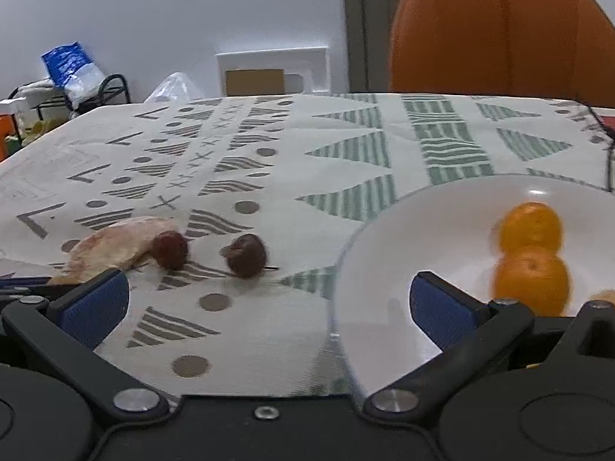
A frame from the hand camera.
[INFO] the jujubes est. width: 2.4cm
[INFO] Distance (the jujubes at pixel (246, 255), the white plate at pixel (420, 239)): 10.0cm
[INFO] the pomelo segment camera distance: 27.7cm
